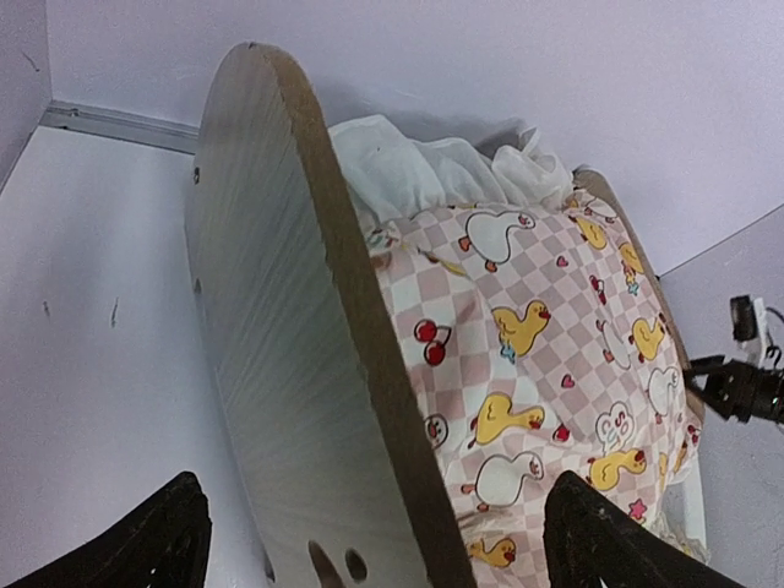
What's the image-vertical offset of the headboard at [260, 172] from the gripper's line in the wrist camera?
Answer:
6.4cm up
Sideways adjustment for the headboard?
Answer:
4.3cm to the left
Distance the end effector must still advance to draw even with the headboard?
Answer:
approximately 8.5cm
